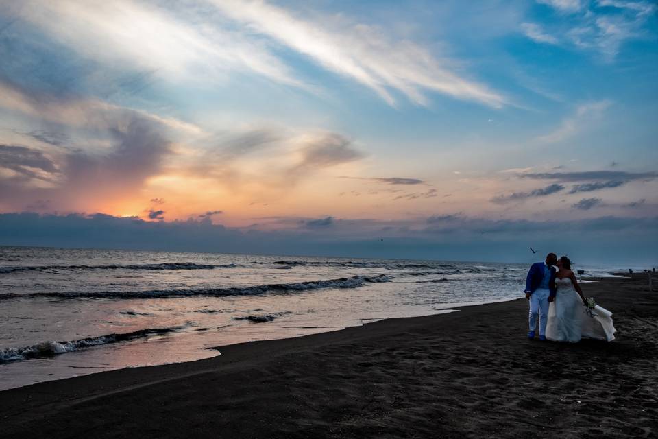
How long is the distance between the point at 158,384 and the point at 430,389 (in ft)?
12.7

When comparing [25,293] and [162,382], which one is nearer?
[162,382]

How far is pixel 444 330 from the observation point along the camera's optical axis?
440 inches

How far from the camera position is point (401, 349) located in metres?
8.47

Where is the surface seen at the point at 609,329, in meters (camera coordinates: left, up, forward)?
(-6.79, -2.66, 9.72)

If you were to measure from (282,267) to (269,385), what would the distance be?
56.2m

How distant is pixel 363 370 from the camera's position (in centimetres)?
672

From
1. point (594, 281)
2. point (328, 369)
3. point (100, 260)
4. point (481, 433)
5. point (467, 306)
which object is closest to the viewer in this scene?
point (481, 433)

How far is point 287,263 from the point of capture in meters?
74.7

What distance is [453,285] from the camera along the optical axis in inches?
1337

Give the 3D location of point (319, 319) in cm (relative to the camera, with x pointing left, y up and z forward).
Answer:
(35, -351, 1403)

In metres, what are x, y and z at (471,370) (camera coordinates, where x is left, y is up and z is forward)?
(-2.46, -2.60, 6.91)

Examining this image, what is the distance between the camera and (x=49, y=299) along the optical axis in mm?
17828

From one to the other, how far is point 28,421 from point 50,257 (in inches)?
2676

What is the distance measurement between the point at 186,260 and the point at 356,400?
73731mm

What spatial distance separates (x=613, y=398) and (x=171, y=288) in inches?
905

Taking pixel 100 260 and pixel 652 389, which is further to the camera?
pixel 100 260

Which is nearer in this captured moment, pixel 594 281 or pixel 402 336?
pixel 402 336

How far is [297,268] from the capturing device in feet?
196

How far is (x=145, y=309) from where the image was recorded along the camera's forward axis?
1605 cm

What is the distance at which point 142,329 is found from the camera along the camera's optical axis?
1130 centimetres

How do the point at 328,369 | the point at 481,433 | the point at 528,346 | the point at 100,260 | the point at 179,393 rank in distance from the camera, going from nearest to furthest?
1. the point at 481,433
2. the point at 179,393
3. the point at 328,369
4. the point at 528,346
5. the point at 100,260

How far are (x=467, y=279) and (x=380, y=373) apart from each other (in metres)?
40.1
